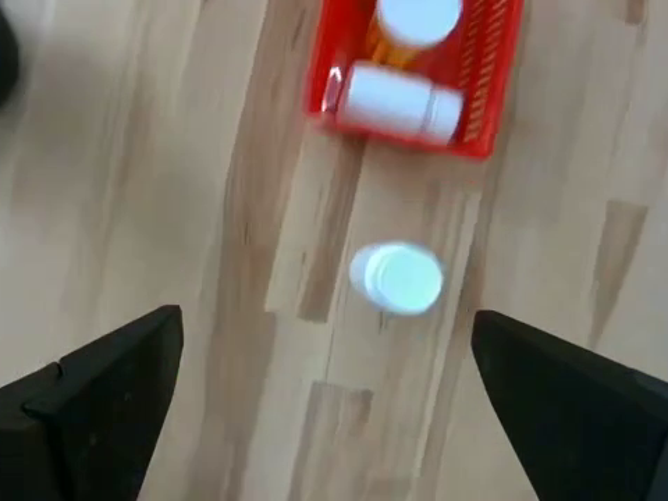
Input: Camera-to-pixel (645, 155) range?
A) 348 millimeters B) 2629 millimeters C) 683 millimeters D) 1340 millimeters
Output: A) 348 millimeters
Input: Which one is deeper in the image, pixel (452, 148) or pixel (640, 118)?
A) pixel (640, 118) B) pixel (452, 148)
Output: A) pixel (640, 118)
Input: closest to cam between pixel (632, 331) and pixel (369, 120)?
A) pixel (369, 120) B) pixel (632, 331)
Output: A) pixel (369, 120)
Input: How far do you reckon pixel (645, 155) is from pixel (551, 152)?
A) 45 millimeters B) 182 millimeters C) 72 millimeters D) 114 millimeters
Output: C) 72 millimeters
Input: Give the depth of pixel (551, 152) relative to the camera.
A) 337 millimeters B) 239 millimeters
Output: A) 337 millimeters
